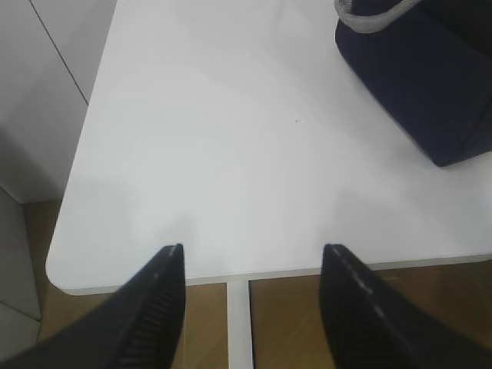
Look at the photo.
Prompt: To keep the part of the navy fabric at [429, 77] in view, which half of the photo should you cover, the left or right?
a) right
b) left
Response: b

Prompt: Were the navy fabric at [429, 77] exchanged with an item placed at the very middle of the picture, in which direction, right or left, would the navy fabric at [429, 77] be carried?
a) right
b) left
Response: b

